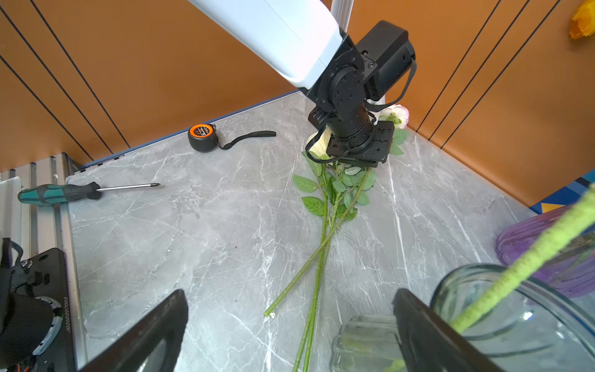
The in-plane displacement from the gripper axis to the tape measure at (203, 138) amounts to 17.1 cm to the left and 3.4 cm down.
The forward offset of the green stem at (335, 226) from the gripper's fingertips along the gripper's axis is 22.2 cm.
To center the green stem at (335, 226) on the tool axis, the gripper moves 8.1 cm to the right and 14.0 cm down.
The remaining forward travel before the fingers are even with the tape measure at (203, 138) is 35.4 cm.
